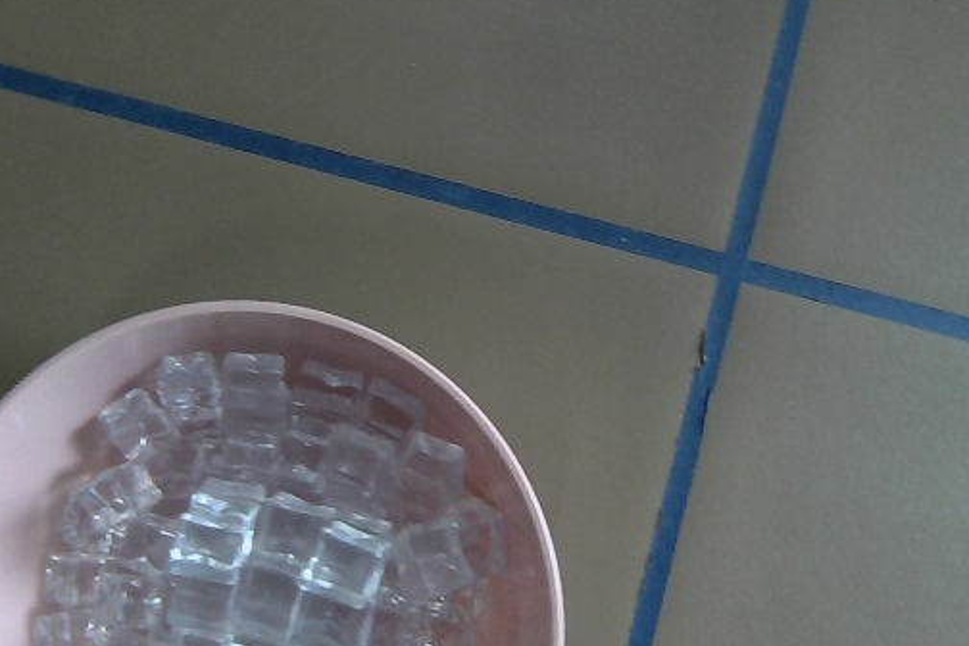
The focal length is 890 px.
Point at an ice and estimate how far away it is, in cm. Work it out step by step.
Location: (133, 422)
Opposite edges: (110, 441), (161, 410)
Apparent span = sqrt((161 - 110)^2 + (441 - 410)^2) = 60 px
Actual span ≈ 2.2 cm
Depth = focal length * actual span / apparent span = 890 * 2.2 / 60 = 32.6 cm
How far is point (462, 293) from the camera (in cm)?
37.6
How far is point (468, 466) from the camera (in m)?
0.329
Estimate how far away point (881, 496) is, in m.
0.374
